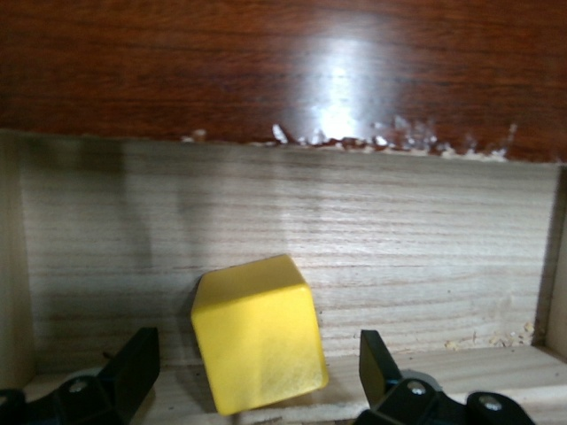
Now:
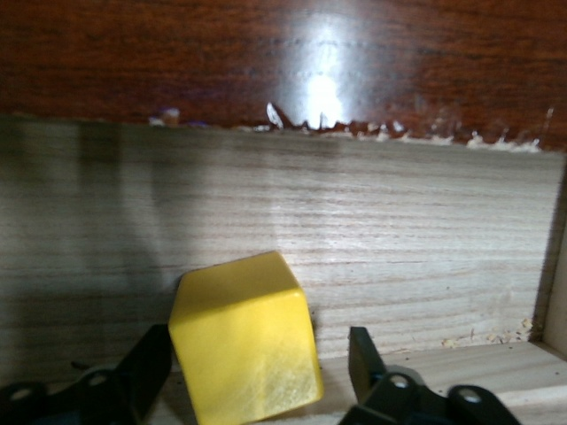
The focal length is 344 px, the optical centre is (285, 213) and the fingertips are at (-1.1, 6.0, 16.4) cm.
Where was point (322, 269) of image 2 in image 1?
[328, 272]
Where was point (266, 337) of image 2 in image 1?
[275, 327]
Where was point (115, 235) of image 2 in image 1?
[144, 238]
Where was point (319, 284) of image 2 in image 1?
[326, 286]
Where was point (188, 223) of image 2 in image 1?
[207, 228]
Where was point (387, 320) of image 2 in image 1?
[391, 321]
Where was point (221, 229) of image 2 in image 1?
[237, 234]
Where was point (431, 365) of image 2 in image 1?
[433, 364]
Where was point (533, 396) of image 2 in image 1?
[532, 394]
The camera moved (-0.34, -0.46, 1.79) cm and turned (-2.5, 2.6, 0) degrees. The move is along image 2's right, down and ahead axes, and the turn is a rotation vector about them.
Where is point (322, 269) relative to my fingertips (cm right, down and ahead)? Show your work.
Same point in image 1: (328, 272)
Lens distortion: small
Corrected for the turn = (328, 272) rotated by (2.5, -2.6, 0) degrees = (312, 256)
Shift in y = 256 - 269 = -13 px
Pixels from centre = 256 - 213 = 43 px
Depth = (focal length * move down - pixels from centre * move ahead) / shift = (344 * (-0.46) - 43 * 1.79) / (-13) = (-158.24 - 76.97) / (-13) = -235.21 / (-13) = 18.1 cm
Right of the camera = (x - centre x) * depth / focal length = (322 - 285) * 18.1 / 344 = 1.9 cm
Down from the camera = (y - centre y) * depth / focal length = (269 - 213) * 18.1 / 344 = 2.9 cm
Offset = (right, down, depth) - fingertips = (1.9, 2.9, 18.1) - (-1.1, 6.0, 16.4) = (3.0, -3.1, 1.7) cm
Between the fingers? no
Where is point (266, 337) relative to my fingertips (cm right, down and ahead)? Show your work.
Same point in image 1: (275, 327)
Lens distortion: small
Corrected for the turn = (275, 327) rotated by (2.5, -2.6, 0) degrees = (260, 311)
Shift in y = 311 - 337 = -26 px
Pixels from centre = 311 - 213 = 98 px
Depth = (focal length * move down - pixels from centre * move ahead) / shift = (344 * (-0.46) - 98 * 1.79) / (-26) = (-158.24 - 175.42) / (-26) = -333.66 / (-26) = 12.8 cm
Right of the camera = (x - centre x) * depth / focal length = (266 - 285) * 12.8 / 344 = -0.7 cm
Down from the camera = (y - centre y) * depth / focal length = (337 - 213) * 12.8 / 344 = 4.6 cm
Offset = (right, down, depth) - fingertips = (-0.7, 4.6, 12.8) - (-1.1, 6.0, 16.4) = (0.4, -1.4, -3.6) cm
Between the fingers? maybe
